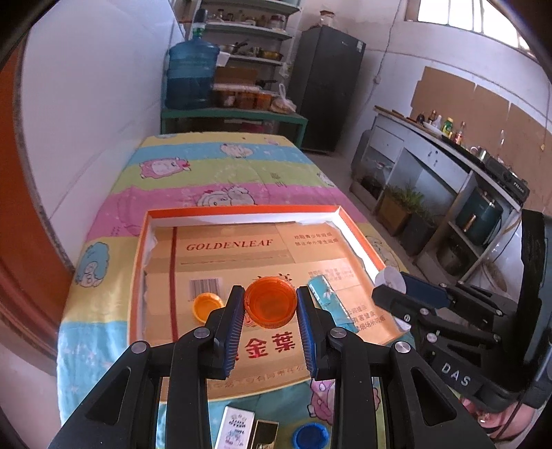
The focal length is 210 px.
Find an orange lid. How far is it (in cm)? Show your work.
Position in the image: (271, 298)
Edge pixels: (270, 276), (270, 328)
Span in the image = 328 - 276 = 52 px
Physical span ≈ 3.0 cm
Depth = focal length · physical span / span in the image = 210 · 3.0 / 52 = 12.1 cm
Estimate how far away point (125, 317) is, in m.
0.168
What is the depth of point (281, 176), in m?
0.458
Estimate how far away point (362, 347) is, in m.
0.068
